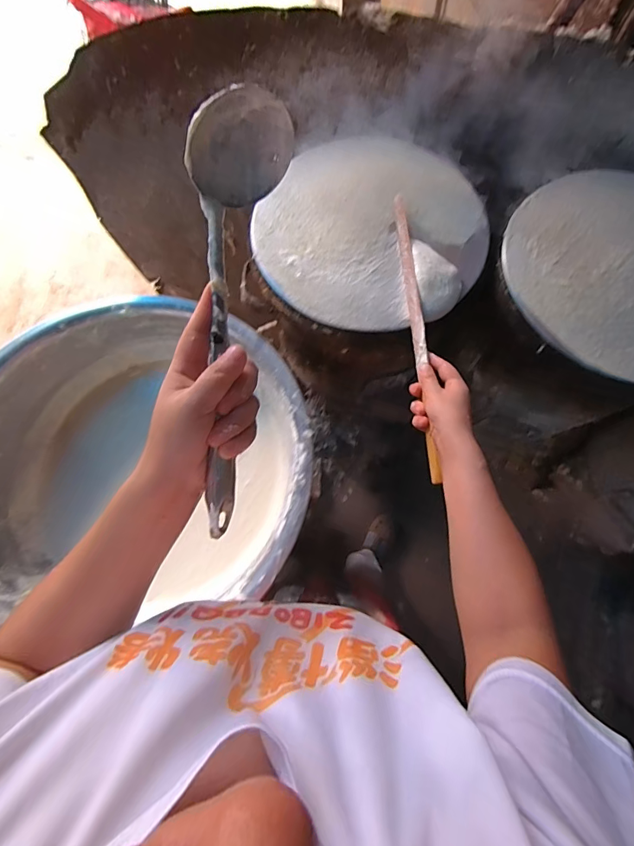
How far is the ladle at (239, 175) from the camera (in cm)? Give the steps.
Opposite edges: (228, 85), (228, 527)
Actual span ≈ 33.8 cm
Apparent span = 527 - 85 = 442 px
Focal length ≈ 400 px
Depth = focal length · actual span / apparent span = 400 · 33.8 / 442 = 30.6 cm
